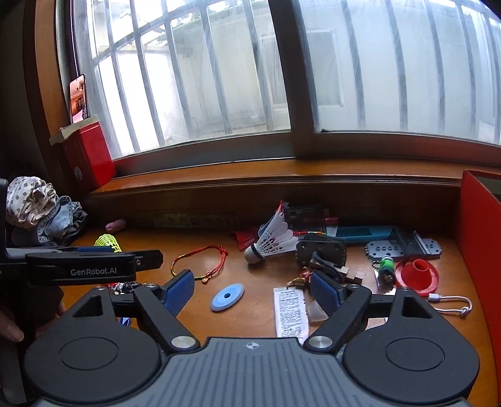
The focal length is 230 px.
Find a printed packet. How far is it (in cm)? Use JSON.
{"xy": [291, 311], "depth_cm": 25.8}
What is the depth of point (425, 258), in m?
0.28
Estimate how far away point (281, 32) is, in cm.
31.6
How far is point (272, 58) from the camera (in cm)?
46.7
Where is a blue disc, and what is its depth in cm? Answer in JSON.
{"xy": [228, 296], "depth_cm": 29.8}
